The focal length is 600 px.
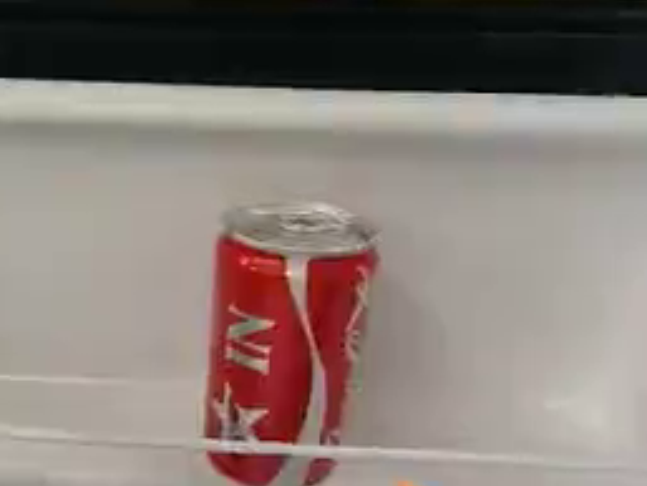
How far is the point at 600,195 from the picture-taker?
0.888 ft

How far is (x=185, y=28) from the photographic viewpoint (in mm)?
225

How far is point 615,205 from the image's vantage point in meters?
0.273

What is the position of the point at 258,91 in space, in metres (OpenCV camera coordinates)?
(-0.025, -0.054, 0.236)

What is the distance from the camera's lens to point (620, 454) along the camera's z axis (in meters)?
0.284

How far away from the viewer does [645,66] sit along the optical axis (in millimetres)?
257

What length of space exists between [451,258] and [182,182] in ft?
0.373

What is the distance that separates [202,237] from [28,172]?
0.075 m

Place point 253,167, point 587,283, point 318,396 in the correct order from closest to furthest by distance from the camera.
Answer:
point 318,396, point 253,167, point 587,283

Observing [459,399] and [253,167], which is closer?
[253,167]

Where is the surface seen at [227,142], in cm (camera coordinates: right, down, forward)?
(-3.6, -3.7, 23.7)

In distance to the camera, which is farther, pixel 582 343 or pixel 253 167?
pixel 582 343

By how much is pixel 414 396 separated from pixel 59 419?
0.163 m

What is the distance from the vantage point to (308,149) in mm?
244

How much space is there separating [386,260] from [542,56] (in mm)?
85

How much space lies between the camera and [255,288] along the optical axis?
0.662ft

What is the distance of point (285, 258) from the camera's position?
7.83 inches

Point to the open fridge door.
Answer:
(585,260)
